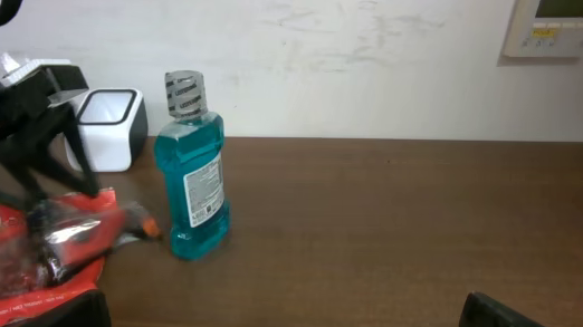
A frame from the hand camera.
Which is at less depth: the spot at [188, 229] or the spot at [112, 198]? The spot at [188, 229].
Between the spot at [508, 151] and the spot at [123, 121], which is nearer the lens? The spot at [123, 121].
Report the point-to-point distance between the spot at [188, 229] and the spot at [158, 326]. 0.089 meters.
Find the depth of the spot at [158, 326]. 0.284 meters.
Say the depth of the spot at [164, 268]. 0.343 meters.
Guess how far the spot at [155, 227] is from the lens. 0.399 meters.
